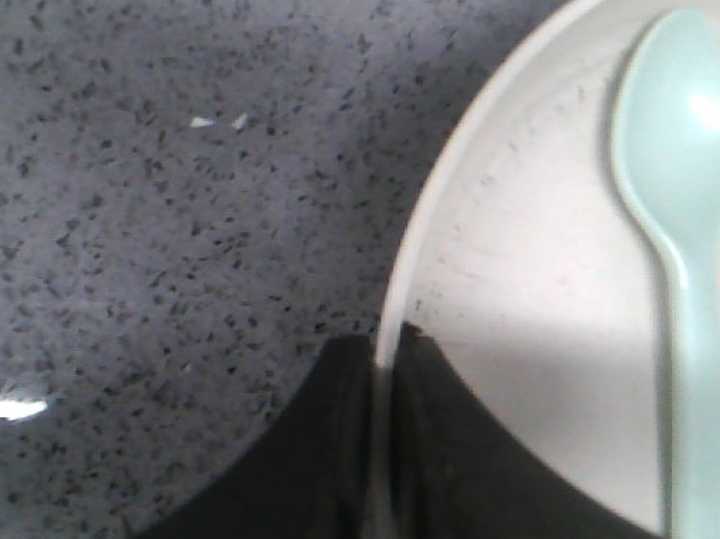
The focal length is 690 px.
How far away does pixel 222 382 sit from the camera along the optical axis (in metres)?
0.15

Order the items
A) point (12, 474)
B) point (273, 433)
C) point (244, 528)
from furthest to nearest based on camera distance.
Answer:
point (12, 474)
point (273, 433)
point (244, 528)

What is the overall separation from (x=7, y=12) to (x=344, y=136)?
0.247 feet

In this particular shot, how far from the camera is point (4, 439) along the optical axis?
14.4 cm

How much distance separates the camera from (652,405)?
0.17 meters

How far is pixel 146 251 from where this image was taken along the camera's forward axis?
0.495 feet

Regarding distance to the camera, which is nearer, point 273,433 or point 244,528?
point 244,528

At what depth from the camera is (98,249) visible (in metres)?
0.15

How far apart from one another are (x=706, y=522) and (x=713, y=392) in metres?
0.03

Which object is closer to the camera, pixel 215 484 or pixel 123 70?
pixel 215 484

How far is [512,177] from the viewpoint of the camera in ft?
0.51

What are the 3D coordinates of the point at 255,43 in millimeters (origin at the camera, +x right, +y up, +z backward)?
(-24, 52, -157)

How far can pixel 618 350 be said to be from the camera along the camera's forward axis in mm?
168

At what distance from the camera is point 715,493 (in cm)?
17.6

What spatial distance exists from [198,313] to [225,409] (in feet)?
0.07

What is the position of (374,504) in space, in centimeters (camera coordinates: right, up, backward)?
(0.2, -3.8, -11.7)

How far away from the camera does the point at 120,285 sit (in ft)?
0.49

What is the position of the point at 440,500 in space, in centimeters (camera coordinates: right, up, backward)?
(0.9, -2.4, -7.5)

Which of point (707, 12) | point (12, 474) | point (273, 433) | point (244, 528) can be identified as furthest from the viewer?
point (707, 12)

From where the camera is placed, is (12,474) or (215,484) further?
(12,474)

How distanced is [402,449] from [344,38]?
0.10 metres

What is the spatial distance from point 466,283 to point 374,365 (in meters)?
0.04

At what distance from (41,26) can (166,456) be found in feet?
0.31
